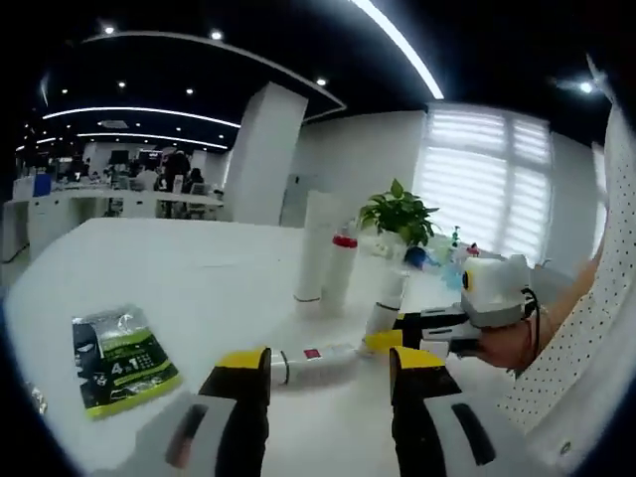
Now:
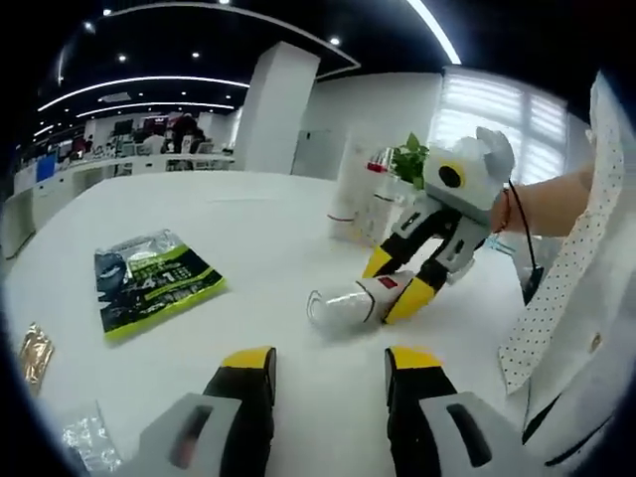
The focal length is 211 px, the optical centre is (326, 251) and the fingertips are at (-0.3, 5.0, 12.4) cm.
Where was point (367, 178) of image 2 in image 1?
[334, 254]
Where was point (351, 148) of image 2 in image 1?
[314, 226]
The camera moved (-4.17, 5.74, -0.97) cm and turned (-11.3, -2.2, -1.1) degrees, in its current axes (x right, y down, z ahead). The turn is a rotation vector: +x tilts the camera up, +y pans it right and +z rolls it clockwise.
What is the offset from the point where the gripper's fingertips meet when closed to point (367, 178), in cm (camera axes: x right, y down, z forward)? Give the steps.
Match in image 1: (334, 254)
Lens distortion: too large to triangulate
Depth by eye ≈ 31.2 cm
Right of the camera ≈ 6.3 cm
Down from the camera ≈ -11.5 cm
Offset = (right, down, depth) − fingertips = (6.3, -11.5, 31.2) − (-0.3, 5.0, 12.4) = (6.6, -16.5, 18.8) cm
Is that point where the fingertips would close? no
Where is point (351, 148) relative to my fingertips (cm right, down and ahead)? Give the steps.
Match in image 1: (314, 226)
Lens distortion: too large to triangulate
Depth by eye ≈ 27.7 cm
Right of the camera ≈ 3.5 cm
Down from the camera ≈ -14.9 cm
Offset = (right, down, depth) − fingertips = (3.5, -14.9, 27.7) − (-0.3, 5.0, 12.4) = (3.8, -19.9, 15.3) cm
Is that point where the fingertips would close? no
